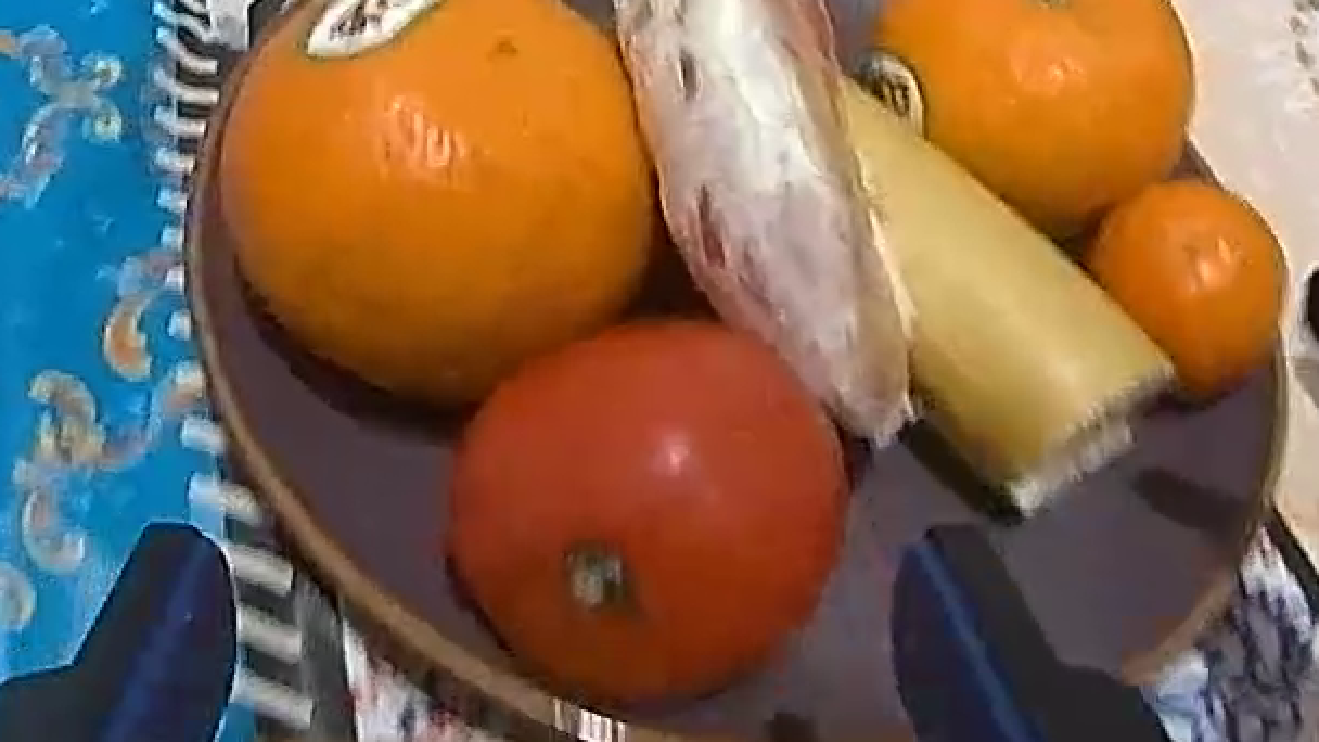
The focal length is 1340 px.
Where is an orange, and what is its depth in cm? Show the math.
Pixel: (428, 148)
Endpoints: (246, 283), (620, 63)
Span in pixels = √((620 - 246)² + (283 - 63)²) = 434 px
Actual span ≈ 6.1 cm
Distance = focal length × actual span / span in pixels = 1340 × 6.1 / 434 = 18.8 cm
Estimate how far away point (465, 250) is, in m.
0.175
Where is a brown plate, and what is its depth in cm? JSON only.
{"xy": [1127, 569], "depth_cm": 19.4}
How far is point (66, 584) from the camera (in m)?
0.178
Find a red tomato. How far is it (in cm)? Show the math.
Pixel: (645, 500)
Endpoints: (497, 630), (799, 385)
Span in pixels = √((799 - 497)² + (630 - 385)²) = 389 px
Actual span ≈ 4.8 cm
Distance = focal length × actual span / span in pixels = 1340 × 4.8 / 389 = 16.5 cm
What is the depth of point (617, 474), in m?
0.153
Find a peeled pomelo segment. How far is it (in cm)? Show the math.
Pixel: (716, 1)
Endpoints: (659, 195), (852, 143)
Span in pixels = √((852 - 659)² + (195 - 143)²) = 200 px
Actual span ≈ 2.7 cm
Distance = focal length × actual span / span in pixels = 1340 × 2.7 / 200 = 18.1 cm
